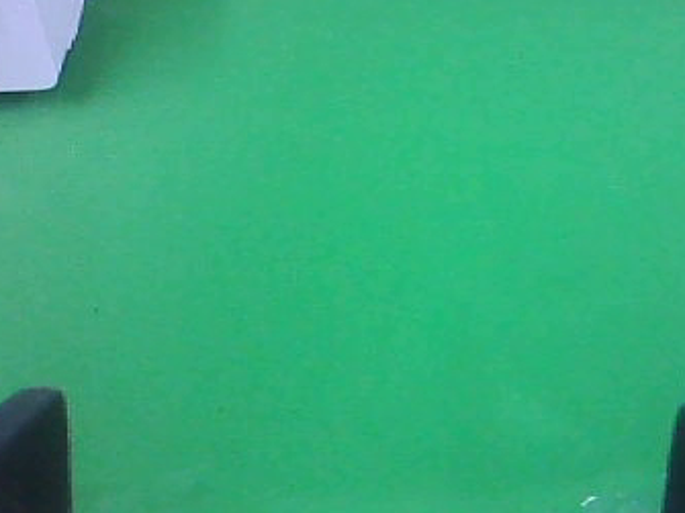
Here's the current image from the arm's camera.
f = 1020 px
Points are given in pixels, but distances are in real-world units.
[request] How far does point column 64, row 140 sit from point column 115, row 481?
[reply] Best guess: 19.4cm.
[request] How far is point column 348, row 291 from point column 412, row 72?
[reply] Estimated: 15.1cm.
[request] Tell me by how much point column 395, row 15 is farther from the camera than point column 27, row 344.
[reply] 13.9cm, approximately.
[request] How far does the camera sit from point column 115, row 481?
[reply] It's 39.8cm away.
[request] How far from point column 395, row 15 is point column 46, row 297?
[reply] Around 25.4cm.
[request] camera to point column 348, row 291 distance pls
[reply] Somewhere near 45.1cm.
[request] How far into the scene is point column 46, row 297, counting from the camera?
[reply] Around 45.5cm.
